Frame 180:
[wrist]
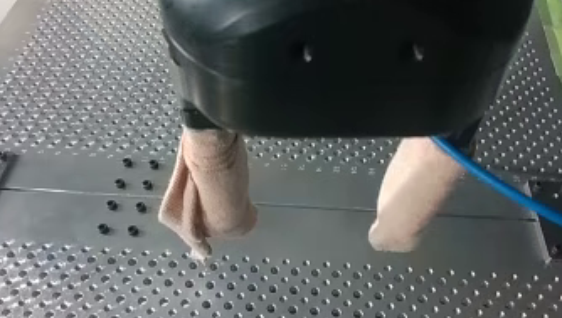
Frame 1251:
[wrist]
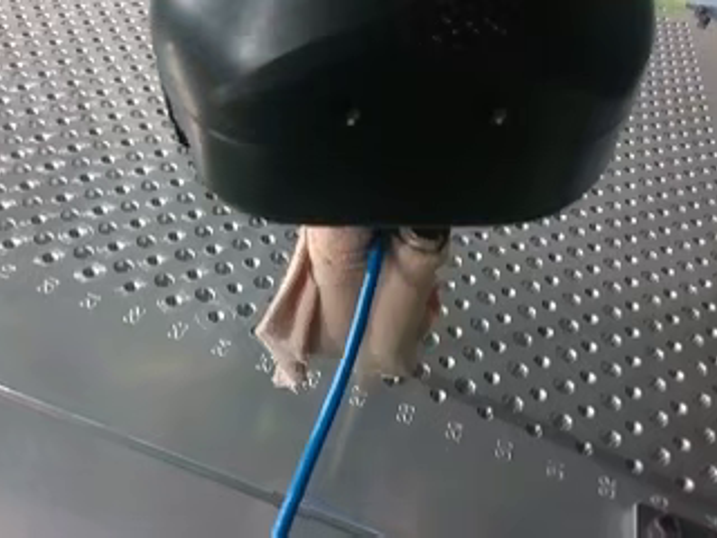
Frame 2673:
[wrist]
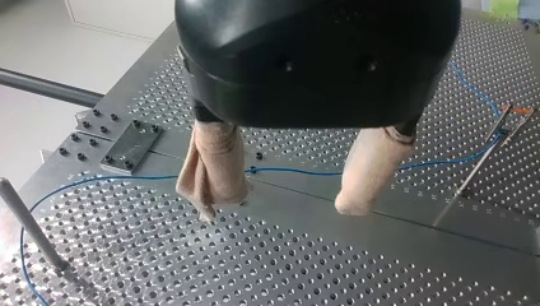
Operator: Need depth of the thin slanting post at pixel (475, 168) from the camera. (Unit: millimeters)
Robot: 547mm.
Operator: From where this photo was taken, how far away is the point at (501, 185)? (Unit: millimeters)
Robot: 598mm.
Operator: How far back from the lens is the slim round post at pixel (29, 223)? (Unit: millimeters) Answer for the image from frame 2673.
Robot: 381mm.
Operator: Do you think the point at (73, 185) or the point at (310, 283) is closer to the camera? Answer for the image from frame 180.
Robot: The point at (310, 283).
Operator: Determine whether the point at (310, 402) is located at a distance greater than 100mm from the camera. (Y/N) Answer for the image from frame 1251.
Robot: Y.
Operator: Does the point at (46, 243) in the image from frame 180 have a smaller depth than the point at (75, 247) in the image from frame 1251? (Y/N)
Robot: N.
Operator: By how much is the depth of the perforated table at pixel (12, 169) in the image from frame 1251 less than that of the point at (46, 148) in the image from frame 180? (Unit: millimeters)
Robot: 256mm.
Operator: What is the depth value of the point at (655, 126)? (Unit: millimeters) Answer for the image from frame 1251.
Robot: 519mm.
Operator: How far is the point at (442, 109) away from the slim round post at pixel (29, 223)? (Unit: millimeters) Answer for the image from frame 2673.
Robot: 662mm.
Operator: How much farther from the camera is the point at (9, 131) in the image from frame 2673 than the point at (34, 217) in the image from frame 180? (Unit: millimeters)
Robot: 1059mm.
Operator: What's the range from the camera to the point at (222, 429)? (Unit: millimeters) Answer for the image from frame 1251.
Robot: 238mm.
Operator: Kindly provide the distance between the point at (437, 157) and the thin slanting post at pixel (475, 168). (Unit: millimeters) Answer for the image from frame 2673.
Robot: 83mm.
